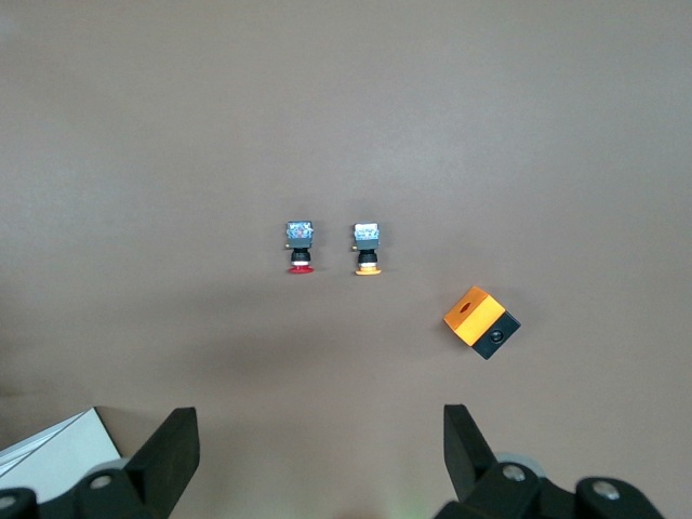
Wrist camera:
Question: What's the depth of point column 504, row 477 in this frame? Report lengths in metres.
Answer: approximately 0.104 metres

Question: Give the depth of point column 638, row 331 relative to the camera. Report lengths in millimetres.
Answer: approximately 661 millimetres

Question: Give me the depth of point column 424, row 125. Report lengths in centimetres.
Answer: approximately 62.5 centimetres

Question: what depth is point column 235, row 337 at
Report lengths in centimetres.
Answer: approximately 66.8 centimetres

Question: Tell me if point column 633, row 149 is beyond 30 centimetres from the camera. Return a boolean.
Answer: true

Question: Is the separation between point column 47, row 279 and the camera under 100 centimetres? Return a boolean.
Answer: true

